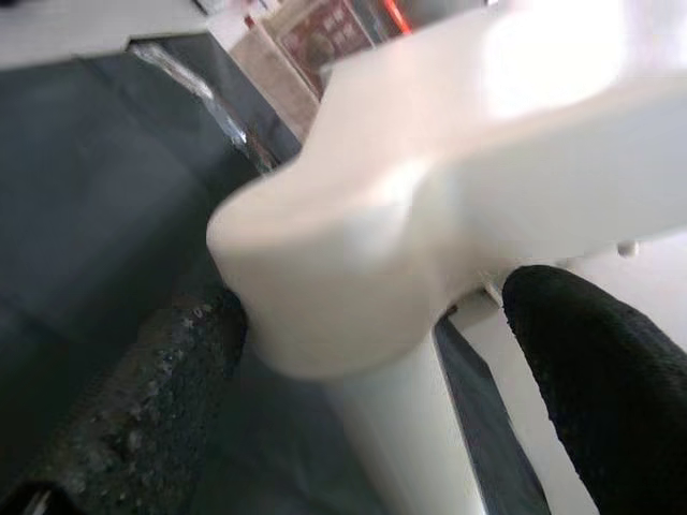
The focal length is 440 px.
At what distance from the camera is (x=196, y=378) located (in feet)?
0.234

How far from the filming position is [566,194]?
0.097 metres

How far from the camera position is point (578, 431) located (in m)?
0.075

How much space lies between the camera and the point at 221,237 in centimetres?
9.4

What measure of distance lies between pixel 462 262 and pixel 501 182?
2.0 centimetres

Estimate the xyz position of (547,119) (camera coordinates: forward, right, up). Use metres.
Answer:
(0.091, 0.042, 0.029)

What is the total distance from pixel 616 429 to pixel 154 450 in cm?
6.7

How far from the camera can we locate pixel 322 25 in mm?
996

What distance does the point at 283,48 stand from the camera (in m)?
1.015

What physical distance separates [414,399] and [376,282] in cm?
5.0

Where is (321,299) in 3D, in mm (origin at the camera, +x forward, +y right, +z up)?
(90, -5, -9)

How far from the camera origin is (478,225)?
3.92 inches

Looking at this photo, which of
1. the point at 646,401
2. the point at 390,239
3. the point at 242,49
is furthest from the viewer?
the point at 242,49

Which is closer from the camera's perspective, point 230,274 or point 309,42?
point 230,274

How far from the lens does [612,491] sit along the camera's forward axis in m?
0.067

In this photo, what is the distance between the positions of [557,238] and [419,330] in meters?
0.039

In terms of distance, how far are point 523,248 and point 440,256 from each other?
0.021 m

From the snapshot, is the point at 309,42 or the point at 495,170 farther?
the point at 309,42

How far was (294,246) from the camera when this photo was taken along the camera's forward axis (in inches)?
3.32

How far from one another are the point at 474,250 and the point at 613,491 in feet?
0.173

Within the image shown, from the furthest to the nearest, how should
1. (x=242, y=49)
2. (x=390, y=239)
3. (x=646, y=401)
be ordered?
(x=242, y=49), (x=390, y=239), (x=646, y=401)

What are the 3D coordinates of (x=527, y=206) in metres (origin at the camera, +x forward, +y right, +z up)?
(0.098, 0.040, 0.011)
